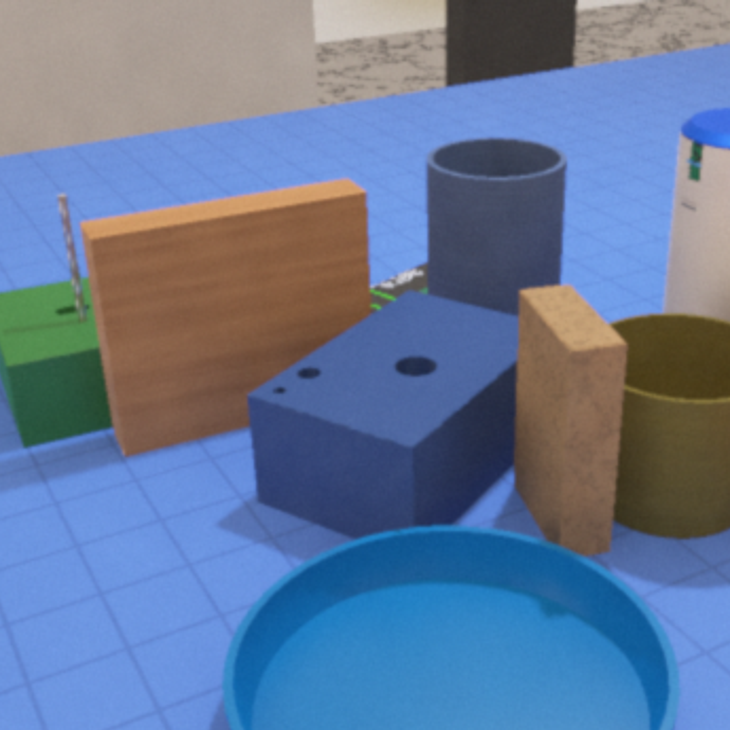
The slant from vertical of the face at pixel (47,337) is 90°.
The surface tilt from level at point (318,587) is 77°.
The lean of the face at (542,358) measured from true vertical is 0°.
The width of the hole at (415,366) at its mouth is 1.8cm.
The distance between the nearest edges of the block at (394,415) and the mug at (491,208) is 3.2cm.
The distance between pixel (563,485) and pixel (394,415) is 6.9cm.
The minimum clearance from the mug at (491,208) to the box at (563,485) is 10.4cm.
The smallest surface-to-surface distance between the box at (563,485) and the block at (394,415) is 0.8cm.
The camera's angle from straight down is 63°.
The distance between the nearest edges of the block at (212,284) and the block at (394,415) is 0.9cm.
